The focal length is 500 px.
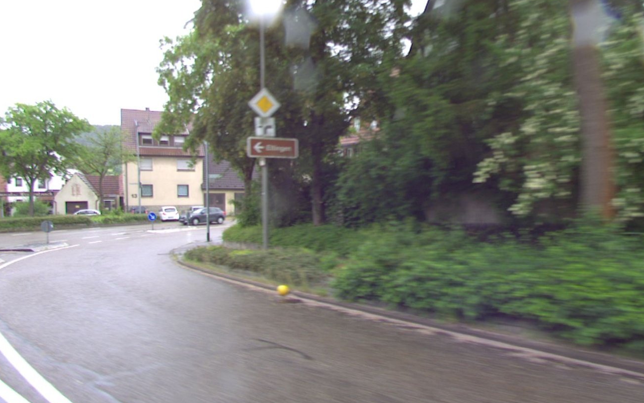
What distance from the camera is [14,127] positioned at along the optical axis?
4086cm

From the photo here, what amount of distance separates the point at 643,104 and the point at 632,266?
2667 millimetres

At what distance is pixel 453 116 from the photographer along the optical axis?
28.2ft

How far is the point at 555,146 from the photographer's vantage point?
25.5 feet

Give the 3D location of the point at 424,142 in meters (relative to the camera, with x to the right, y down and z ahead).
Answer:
(2.13, -1.18, 10.18)

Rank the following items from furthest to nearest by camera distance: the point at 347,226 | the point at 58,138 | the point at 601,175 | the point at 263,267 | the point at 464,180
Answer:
the point at 58,138 > the point at 347,226 > the point at 263,267 > the point at 464,180 > the point at 601,175

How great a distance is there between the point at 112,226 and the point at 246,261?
112 feet

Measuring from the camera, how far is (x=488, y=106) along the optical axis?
29.4 feet

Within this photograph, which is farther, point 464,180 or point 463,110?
point 464,180

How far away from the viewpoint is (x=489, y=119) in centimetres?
938

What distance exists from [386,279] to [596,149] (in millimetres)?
3438

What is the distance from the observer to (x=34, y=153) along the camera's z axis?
36.4m

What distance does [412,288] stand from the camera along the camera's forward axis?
22.4ft

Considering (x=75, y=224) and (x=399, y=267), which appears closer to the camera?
(x=399, y=267)

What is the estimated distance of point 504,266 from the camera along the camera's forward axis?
6.40 metres

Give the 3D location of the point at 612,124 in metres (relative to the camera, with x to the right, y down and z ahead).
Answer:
(3.50, -0.90, 5.81)

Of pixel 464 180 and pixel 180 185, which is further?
pixel 180 185

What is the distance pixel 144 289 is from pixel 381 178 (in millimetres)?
5724

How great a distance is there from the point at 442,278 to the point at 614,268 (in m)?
2.20

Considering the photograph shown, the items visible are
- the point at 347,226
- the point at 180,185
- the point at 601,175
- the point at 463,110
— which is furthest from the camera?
the point at 180,185

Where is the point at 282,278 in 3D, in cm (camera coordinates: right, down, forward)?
(-78, 153, 1010)

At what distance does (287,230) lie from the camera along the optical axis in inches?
685

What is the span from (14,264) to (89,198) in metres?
38.8
